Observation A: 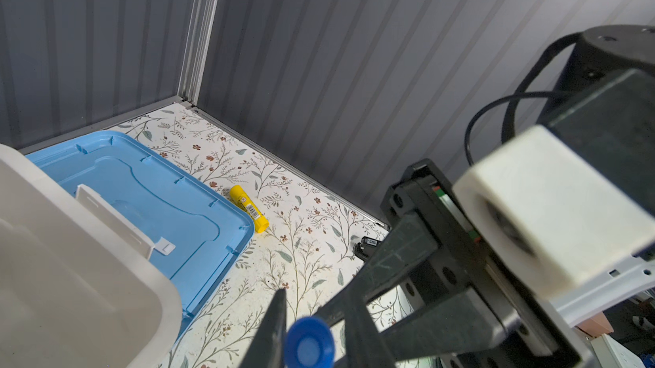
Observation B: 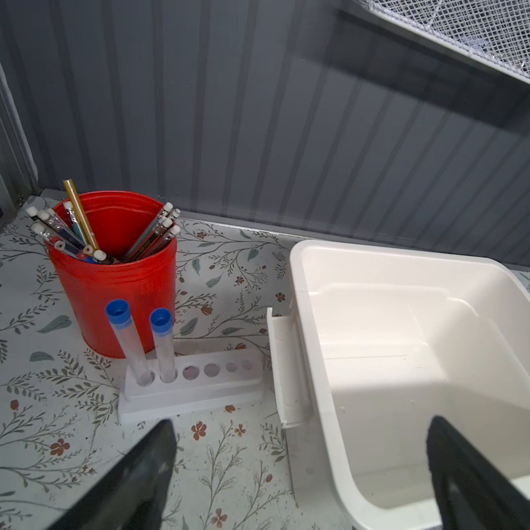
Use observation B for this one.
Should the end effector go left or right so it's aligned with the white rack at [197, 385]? left
